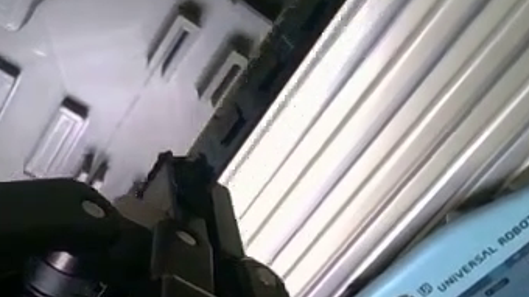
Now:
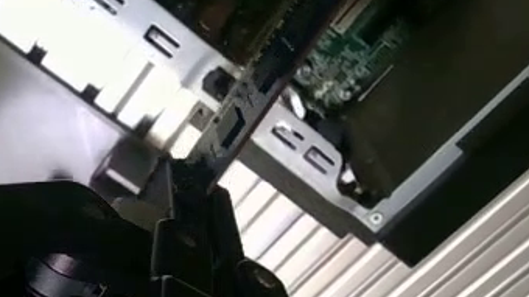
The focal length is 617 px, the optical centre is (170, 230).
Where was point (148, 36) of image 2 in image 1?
out of view
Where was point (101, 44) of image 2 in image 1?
out of view
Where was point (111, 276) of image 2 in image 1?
on the gripper
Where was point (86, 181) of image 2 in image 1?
[220, 1]
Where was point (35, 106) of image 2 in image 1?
out of view
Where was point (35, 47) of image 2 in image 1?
out of view
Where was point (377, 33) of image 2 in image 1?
out of view
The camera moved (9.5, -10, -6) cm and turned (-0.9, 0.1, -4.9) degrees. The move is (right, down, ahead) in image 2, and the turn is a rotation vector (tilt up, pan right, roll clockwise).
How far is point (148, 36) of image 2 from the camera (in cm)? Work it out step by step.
Match in image 1: out of view, so can't triangulate
Depth: about 19.8 cm
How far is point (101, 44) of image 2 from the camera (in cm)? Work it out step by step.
Match in image 1: out of view, so can't triangulate
Depth: about 36.9 cm
